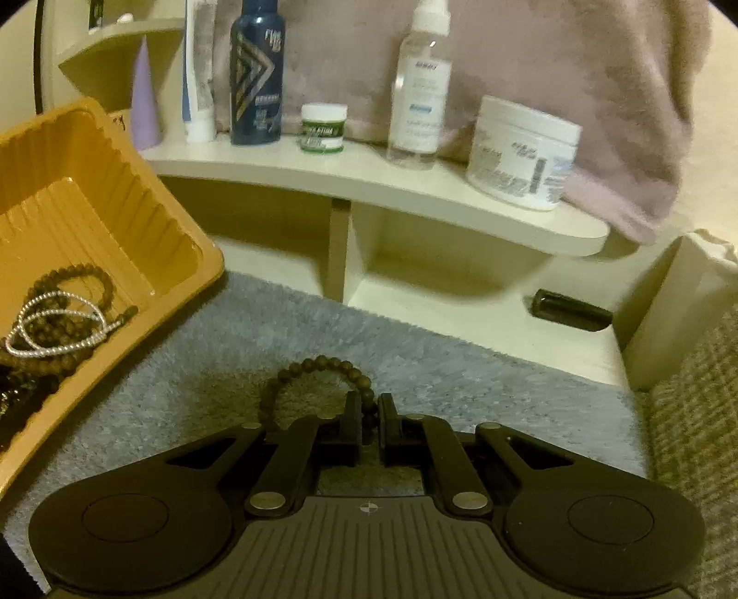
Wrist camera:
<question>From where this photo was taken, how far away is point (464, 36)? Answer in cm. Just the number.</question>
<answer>16.5</answer>
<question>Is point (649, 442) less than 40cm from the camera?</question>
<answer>Yep</answer>
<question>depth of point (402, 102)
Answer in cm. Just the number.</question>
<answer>17.8</answer>
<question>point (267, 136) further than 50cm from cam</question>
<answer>Nope</answer>
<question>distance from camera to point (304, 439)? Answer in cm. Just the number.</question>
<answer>8.1</answer>
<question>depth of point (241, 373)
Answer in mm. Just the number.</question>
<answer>189</answer>
